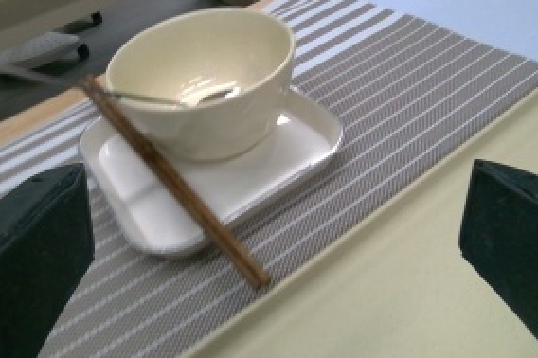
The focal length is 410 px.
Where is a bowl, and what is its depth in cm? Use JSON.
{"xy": [215, 53], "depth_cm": 31.0}
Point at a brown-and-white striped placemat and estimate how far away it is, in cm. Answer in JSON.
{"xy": [415, 84], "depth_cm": 30.8}
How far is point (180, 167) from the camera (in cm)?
28.2
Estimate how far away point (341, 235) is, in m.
0.224
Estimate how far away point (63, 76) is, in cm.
170.0
